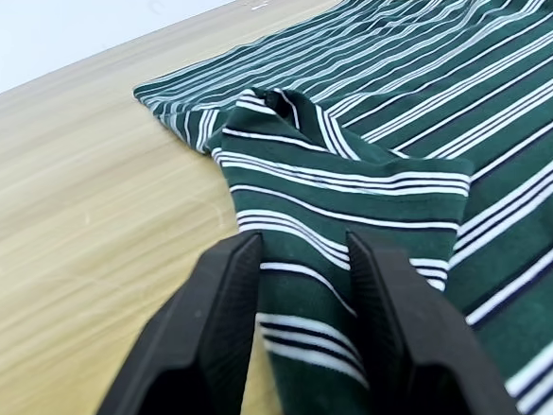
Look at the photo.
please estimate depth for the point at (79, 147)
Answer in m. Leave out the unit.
0.255
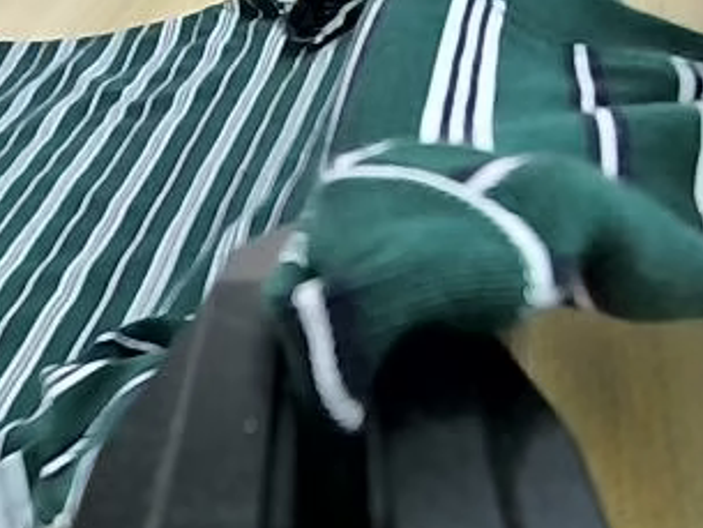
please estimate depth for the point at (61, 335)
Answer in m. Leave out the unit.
0.209
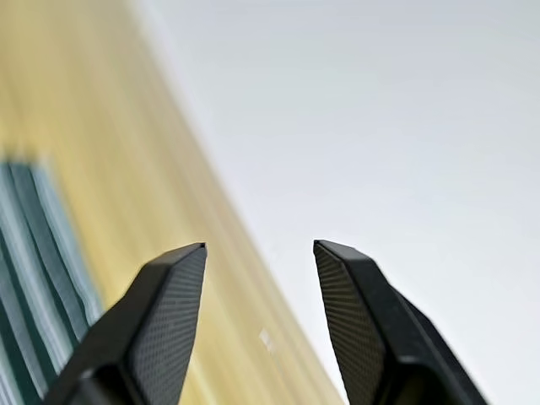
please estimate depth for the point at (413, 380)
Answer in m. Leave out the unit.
0.054
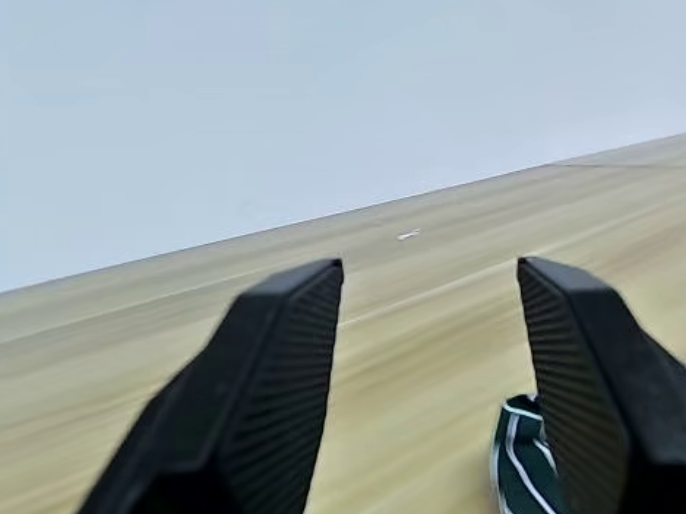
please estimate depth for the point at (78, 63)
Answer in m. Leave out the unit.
0.532
